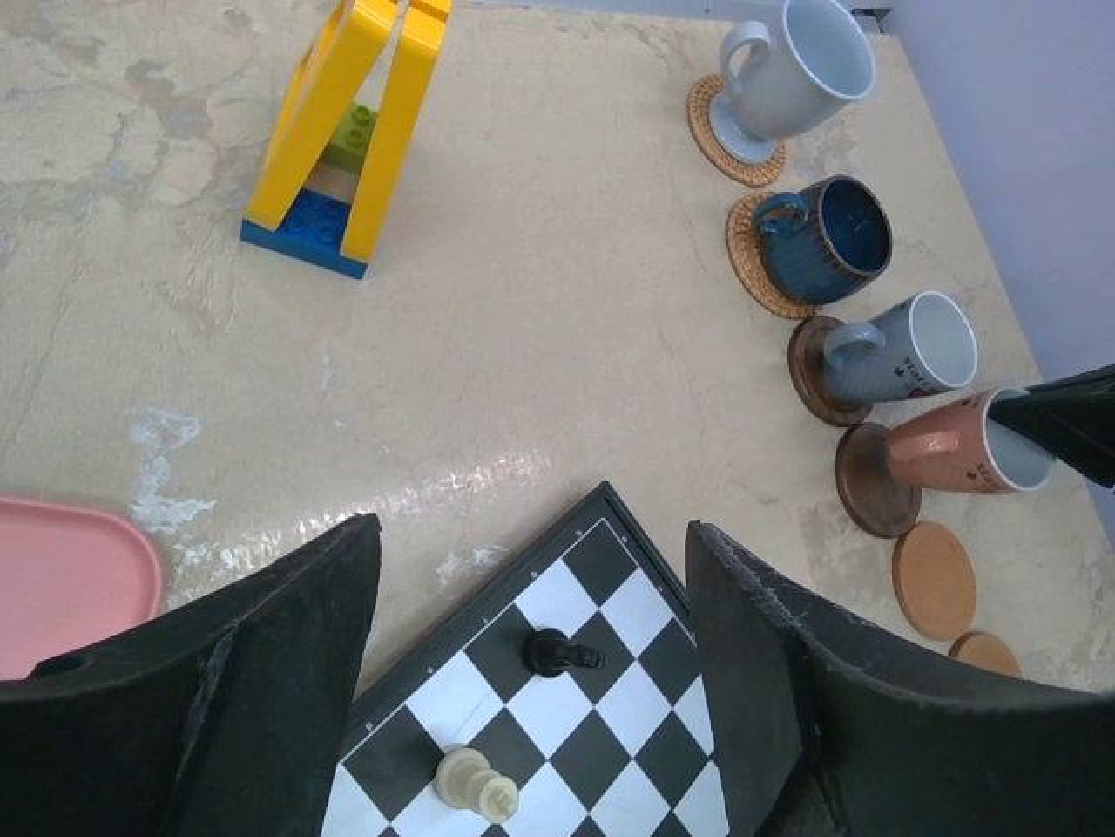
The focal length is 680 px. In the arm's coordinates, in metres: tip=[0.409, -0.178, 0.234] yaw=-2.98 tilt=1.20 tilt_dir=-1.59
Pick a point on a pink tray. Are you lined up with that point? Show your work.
Pink tray: pixel (79, 567)
Where the gripper would land if it went straight down: (360, 599)
Offset right in the picture ≈ -0.118 m
Offset up in the picture ≈ 0.009 m
Picture right, in the arm's axes = (cos(yaw), sin(yaw)) = (cos(-2.98), sin(-2.98)) = (-0.987, -0.161)
Picture up, in the arm's axes = (-sin(yaw), cos(yaw)) = (0.161, -0.987)
Move = offset right * picture right + offset up * picture up = -0.118 * (-0.987, -0.161) + 0.009 * (0.161, -0.987) = (0.118, 0.010) m
Goal = tip + move = (0.409, -0.178) + (0.118, 0.010) = (0.527, -0.168) m
Length of the move = sqrt(0.118^2 + 0.010^2) = 0.118 m
Lined up (within 0.02 m)? 0.118 >= 0.02, so no
